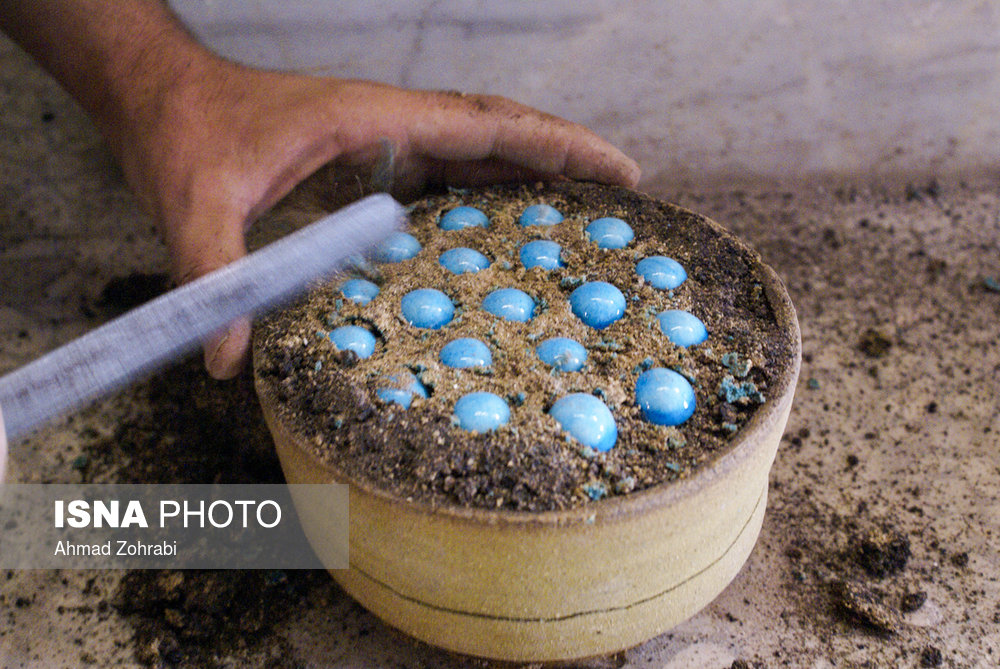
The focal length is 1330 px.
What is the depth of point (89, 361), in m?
0.421
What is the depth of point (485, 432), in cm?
41.9
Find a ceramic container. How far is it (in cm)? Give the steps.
Position in the image: (557, 550)
Endpoints: (341, 582), (765, 506)
Apparent size = sqrt((765 - 341)**2 + (582 - 506)**2) = 431 px
Actual size ~ 13.6 cm
Depth = focal length * actual size / apparent size = 1330 * 13.6 / 431 = 42.0 cm
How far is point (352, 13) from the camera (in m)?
0.615
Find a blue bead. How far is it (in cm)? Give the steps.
Position in the image: (586, 420)
Endpoints: (556, 400), (615, 441)
Apparent size = sqrt((615 - 556)**2 + (441 - 400)**2) = 72 px
Actual size ~ 2.3 cm
Depth = focal length * actual size / apparent size = 1330 * 2.3 / 72 = 42.5 cm
